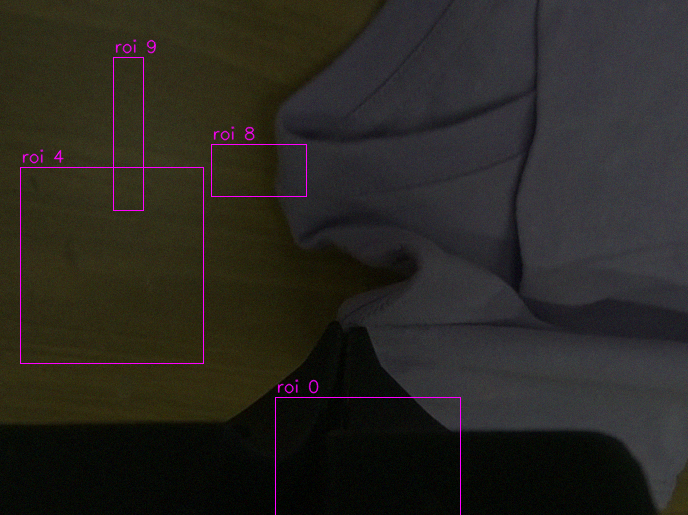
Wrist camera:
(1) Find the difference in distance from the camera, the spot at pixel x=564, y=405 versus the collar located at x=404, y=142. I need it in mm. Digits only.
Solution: 43
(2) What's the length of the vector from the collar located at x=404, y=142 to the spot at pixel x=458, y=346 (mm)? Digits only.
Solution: 69
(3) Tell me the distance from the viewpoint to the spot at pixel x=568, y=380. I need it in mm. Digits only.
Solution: 192
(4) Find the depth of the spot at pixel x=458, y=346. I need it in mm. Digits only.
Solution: 172
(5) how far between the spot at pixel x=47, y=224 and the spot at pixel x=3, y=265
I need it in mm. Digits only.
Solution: 22
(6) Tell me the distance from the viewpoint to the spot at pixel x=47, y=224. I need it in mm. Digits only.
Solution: 171
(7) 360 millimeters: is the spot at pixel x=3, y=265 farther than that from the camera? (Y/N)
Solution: N
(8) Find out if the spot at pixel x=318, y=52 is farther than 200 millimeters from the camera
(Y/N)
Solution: N
